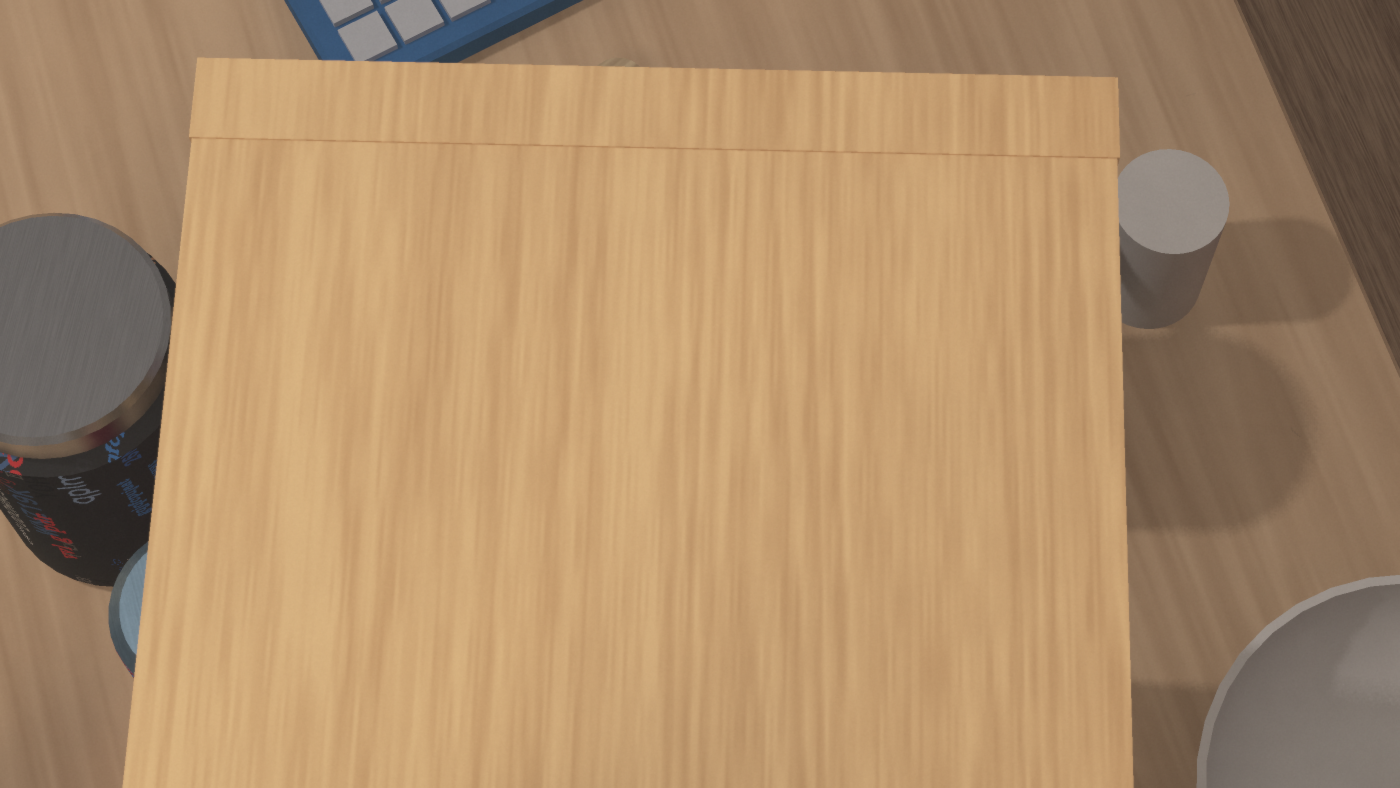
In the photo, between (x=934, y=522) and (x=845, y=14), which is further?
(x=845, y=14)

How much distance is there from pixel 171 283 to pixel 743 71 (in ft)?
1.20

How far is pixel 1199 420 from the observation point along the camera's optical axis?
1.00 m

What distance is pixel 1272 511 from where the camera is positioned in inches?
38.89

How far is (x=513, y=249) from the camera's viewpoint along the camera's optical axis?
0.57m

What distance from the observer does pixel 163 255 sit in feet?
3.37

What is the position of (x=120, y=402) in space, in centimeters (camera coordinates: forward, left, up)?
(86.3, 17.3, -0.3)

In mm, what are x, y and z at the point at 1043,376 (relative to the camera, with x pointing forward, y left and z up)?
(554, -66, 3)

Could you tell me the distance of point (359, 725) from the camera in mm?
530

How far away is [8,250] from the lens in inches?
34.74

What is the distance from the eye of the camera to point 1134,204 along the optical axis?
96.1 cm

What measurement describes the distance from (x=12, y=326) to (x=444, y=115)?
33.7 centimetres

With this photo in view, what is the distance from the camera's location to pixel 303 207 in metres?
0.57

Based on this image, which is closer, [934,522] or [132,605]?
[934,522]

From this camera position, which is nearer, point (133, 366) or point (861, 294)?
point (861, 294)

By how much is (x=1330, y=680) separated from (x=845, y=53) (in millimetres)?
288

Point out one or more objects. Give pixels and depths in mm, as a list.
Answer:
- cylinder (1167, 234): 957 mm

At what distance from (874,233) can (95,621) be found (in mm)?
488
